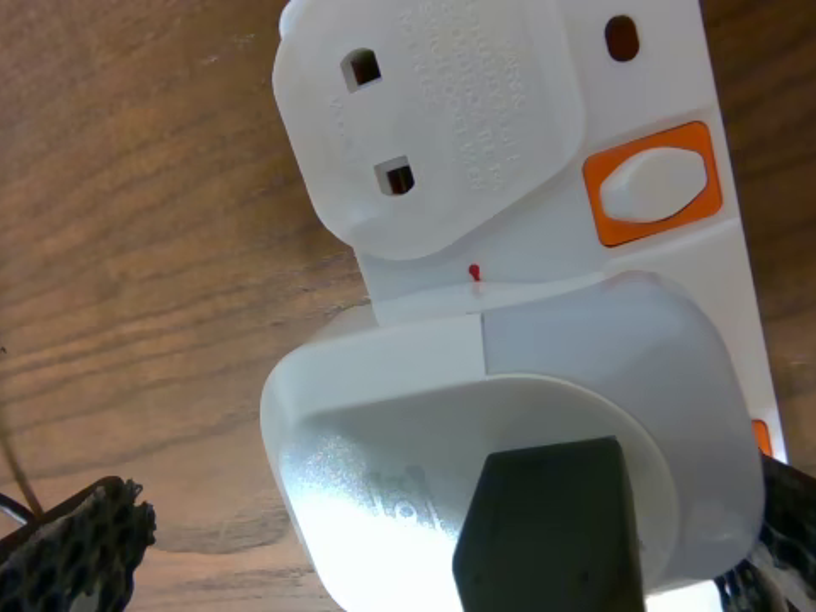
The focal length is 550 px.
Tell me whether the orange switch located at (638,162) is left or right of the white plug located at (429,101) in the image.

right

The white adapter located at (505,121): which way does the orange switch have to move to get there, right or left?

left

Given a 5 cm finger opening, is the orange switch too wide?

no

